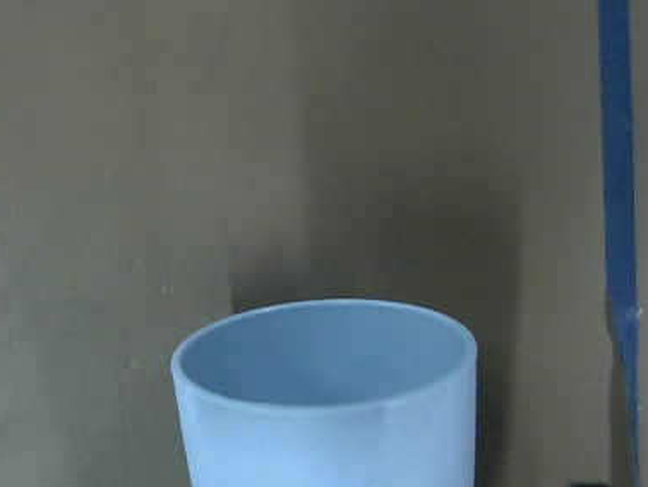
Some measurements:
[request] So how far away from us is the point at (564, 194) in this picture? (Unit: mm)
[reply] approx. 255 mm
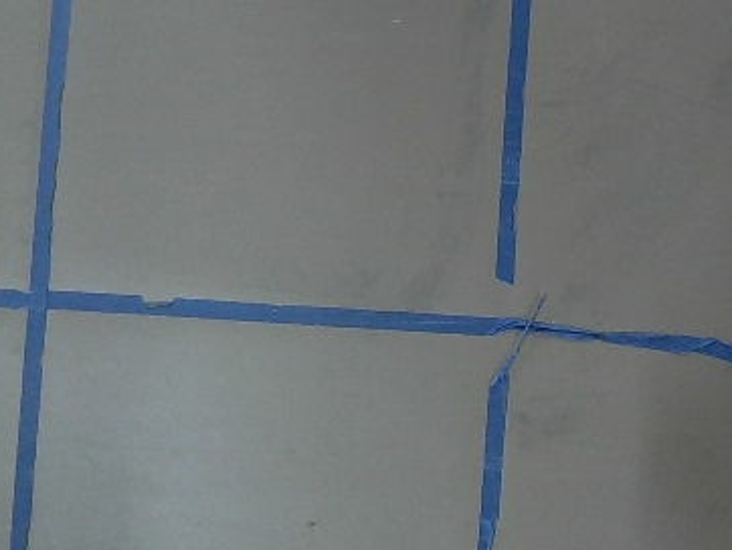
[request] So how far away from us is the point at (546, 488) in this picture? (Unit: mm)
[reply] approx. 488 mm
